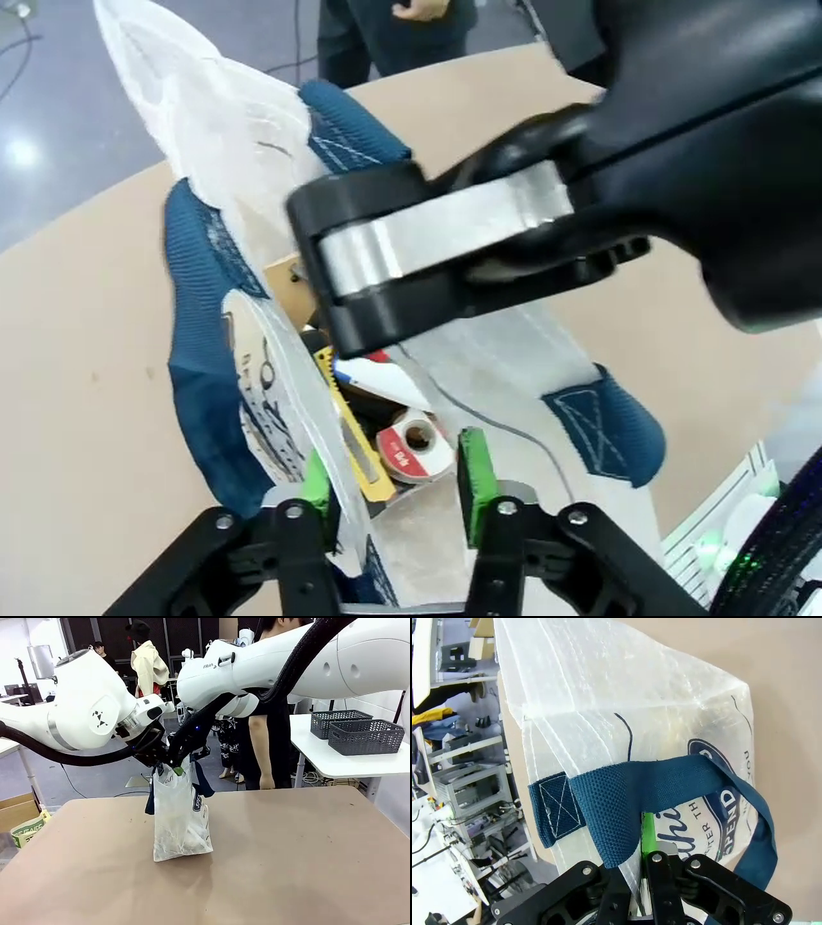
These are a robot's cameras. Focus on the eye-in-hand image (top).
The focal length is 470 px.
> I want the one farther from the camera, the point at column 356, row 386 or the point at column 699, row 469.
The point at column 699, row 469
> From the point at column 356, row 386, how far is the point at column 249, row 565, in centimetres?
29.5 cm
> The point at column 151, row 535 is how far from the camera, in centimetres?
33.6 cm
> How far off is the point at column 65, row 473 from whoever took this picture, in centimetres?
32.9 cm
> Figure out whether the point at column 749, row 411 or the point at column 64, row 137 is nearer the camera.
The point at column 749, row 411
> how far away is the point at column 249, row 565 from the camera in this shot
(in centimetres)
9.4 cm
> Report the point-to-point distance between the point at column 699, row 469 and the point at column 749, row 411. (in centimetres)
11.8 cm
